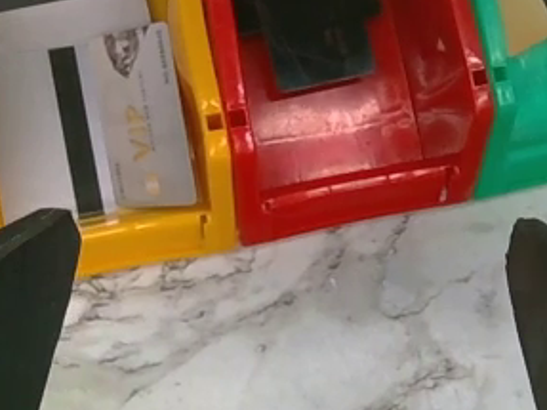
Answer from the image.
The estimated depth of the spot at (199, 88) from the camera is 31.5 cm.
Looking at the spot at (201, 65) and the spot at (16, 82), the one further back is the spot at (16, 82).
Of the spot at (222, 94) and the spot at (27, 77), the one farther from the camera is the spot at (27, 77).
